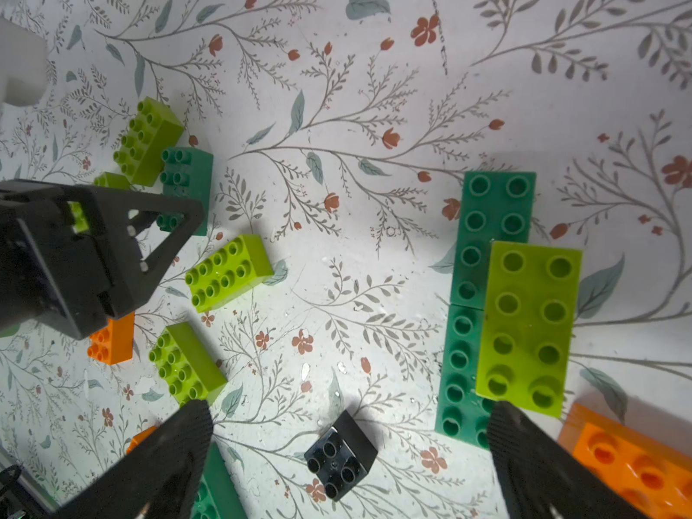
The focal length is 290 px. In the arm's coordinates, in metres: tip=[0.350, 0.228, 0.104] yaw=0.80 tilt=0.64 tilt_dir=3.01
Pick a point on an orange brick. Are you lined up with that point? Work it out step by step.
Orange brick: pixel (657, 475)
Spot straight below the gripper: (412, 349)
Offset right in the picture ≈ 0.103 m
Offset up in the picture ≈ -0.030 m
Picture right, in the arm's axes = (cos(yaw), sin(yaw)) = (cos(0.80), sin(0.80)) = (0.697, 0.717)
Picture up, in the arm's axes = (-sin(yaw), cos(yaw)) = (-0.717, 0.697)
Move = offset right · picture right + offset up · picture up = 0.103 · (0.697, 0.717) + (-0.030) · (-0.717, 0.697) = (0.093, 0.053) m
Goal = tip + move = (0.350, 0.228) + (0.093, 0.053) = (0.443, 0.281) m
Distance to move = √(0.093² + 0.053²) = 0.107 m
Lined up (within 0.02 m)? 0.107 ≥ 0.02, so no
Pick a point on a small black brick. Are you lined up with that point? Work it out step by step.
Small black brick: pixel (341, 458)
Spot straight below the gripper: (412, 349)
Offset right in the picture ≈ -0.041 m
Offset up in the picture ≈ -0.062 m
Picture right, in the arm's axes = (cos(yaw), sin(yaw)) = (cos(0.80), sin(0.80)) = (0.697, 0.717)
Picture up, in the arm's axes = (-sin(yaw), cos(yaw)) = (-0.717, 0.697)
Move = offset right · picture right + offset up · picture up = -0.041 · (0.697, 0.717) + (-0.062) · (-0.717, 0.697) = (0.016, -0.073) m
Goal = tip + move = (0.350, 0.228) + (0.016, -0.073) = (0.366, 0.155) m
Distance to move = √(0.016² + (-0.073)²) = 0.075 m
Lined up (within 0.02 m)? 0.075 ≥ 0.02, so no
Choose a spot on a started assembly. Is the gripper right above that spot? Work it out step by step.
Started assembly: pixel (495, 224)
Spot straight below the gripper: (412, 349)
Offset right in the picture ≈ 0.045 m
Offset up in the picture ≈ 0.066 m
Picture right, in the arm's axes = (cos(yaw), sin(yaw)) = (cos(0.80), sin(0.80)) = (0.697, 0.717)
Picture up, in the arm's axes = (-sin(yaw), cos(yaw)) = (-0.717, 0.697)
Move = offset right · picture right + offset up · picture up = 0.045 · (0.697, 0.717) + 0.066 · (-0.717, 0.697) = (-0.016, 0.078) m
Goal = tip + move = (0.350, 0.228) + (-0.016, 0.078) = (0.334, 0.306) m
Distance to move = √((-0.016)² + 0.078²) = 0.080 m
Lined up (within 0.02 m)? 0.080 ≥ 0.02, so no
